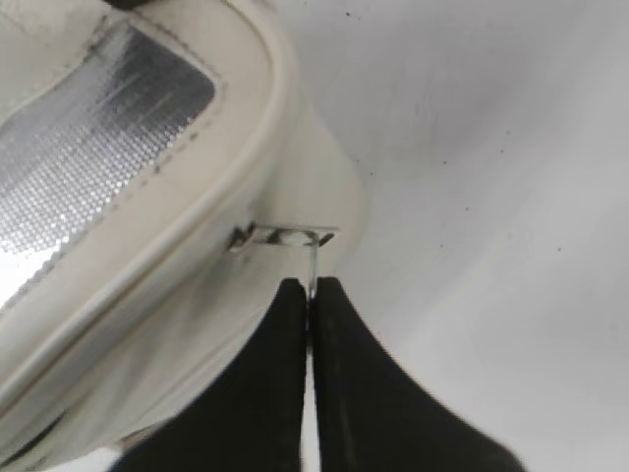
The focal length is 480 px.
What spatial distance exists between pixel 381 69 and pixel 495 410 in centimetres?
15.1

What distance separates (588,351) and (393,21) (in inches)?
6.27

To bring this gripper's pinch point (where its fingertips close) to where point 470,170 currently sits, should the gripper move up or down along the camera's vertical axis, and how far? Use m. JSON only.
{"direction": "up", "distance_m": 0.045}

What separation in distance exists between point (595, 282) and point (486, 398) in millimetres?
62

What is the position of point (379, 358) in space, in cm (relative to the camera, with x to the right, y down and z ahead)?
(1.1, 2.4, 8.3)

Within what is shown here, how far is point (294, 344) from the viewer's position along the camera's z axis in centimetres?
8.8

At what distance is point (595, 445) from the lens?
0.184 meters

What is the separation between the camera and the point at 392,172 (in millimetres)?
211

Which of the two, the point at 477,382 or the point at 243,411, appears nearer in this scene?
the point at 243,411

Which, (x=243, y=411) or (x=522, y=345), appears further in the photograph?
(x=522, y=345)

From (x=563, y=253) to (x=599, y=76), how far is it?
0.073m

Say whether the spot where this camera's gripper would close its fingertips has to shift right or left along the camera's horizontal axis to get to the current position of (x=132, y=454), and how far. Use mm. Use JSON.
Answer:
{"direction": "left", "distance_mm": 21}

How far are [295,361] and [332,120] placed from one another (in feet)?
0.498

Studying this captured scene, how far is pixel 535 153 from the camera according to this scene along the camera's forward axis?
199 millimetres

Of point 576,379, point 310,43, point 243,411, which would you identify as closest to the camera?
point 243,411

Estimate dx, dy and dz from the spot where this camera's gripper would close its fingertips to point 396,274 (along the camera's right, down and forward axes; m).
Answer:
(0.035, -0.001, 0.085)

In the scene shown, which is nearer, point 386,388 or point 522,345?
point 386,388

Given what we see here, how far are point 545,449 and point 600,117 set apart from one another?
0.132 meters

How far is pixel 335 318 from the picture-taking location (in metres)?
0.096

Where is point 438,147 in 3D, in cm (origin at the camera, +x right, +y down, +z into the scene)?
(5.2, -3.0, 20.7)

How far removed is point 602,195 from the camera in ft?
0.629

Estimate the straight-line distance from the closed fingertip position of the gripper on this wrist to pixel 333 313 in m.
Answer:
0.024

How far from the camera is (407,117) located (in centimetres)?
21.2

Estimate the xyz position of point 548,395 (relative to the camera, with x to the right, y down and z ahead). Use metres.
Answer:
(0.090, 0.069, 0.189)

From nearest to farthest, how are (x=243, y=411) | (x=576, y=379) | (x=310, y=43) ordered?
(x=243, y=411), (x=576, y=379), (x=310, y=43)

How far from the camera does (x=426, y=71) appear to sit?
212 millimetres

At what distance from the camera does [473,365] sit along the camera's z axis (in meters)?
0.196
